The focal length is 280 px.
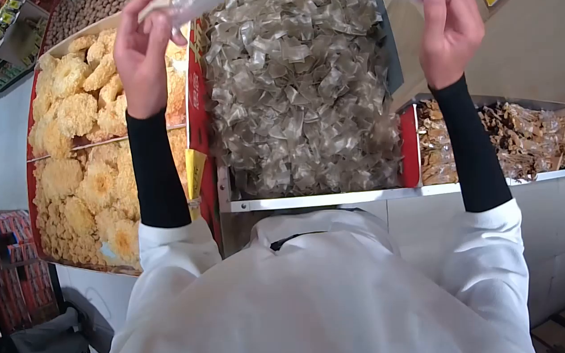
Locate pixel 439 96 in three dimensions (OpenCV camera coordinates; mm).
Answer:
(175, -90, 263)

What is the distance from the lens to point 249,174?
2.263 feet

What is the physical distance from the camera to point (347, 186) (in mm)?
693

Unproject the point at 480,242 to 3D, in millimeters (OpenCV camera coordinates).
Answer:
(256, 85, 282)

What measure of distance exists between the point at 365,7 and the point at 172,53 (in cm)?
55.7

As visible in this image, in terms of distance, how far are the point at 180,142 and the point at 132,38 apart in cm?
45.1

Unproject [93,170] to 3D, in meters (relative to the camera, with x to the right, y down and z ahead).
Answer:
(-0.566, -0.020, 0.682)

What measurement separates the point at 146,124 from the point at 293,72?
0.363m

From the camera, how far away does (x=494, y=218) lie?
28.7cm

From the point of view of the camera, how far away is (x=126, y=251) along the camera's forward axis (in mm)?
655

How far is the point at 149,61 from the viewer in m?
0.225

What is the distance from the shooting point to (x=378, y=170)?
0.679m

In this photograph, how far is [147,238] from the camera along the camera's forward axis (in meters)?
0.374

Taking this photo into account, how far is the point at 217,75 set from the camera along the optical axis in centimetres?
62.1

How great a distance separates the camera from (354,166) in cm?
67.5
